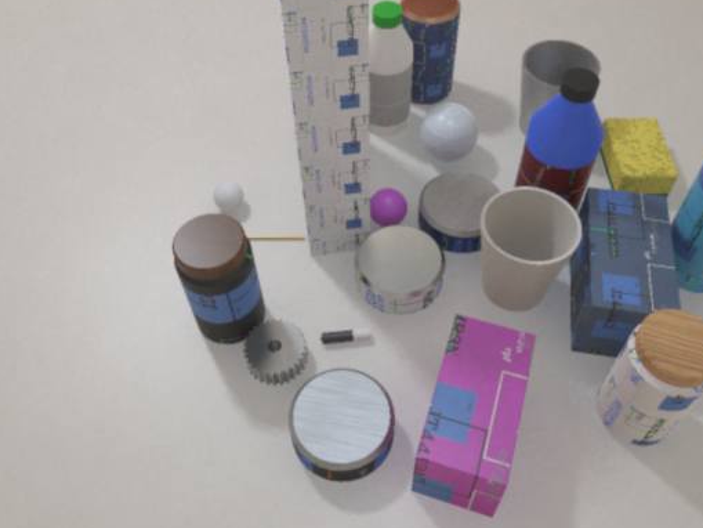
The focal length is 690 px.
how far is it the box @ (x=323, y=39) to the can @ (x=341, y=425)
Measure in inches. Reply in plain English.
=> approx 11.6 inches
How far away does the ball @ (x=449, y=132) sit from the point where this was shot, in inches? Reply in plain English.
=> 28.0 inches from the camera.
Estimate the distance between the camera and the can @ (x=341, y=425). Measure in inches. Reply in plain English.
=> Close to 21.7 inches.
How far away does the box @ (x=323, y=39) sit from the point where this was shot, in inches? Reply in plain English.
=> The camera is 18.9 inches from the box @ (x=323, y=39).
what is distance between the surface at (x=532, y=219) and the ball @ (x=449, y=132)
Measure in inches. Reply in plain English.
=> It comes to 5.5 inches.
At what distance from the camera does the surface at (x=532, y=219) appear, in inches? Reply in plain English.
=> Roughly 24.9 inches from the viewpoint.
